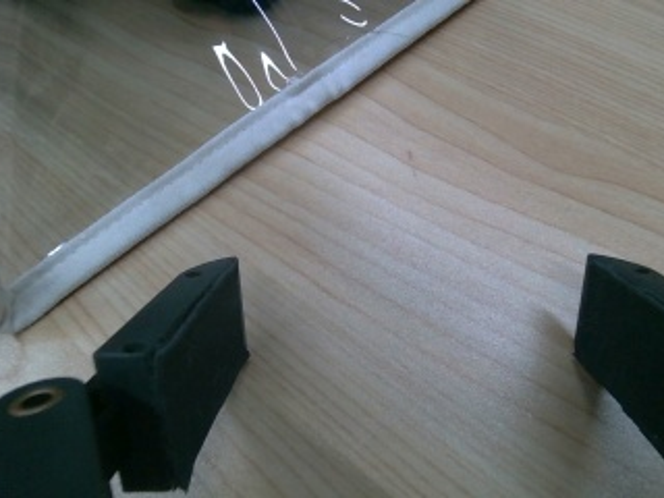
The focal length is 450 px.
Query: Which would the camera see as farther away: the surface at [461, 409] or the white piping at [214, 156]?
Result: the white piping at [214, 156]
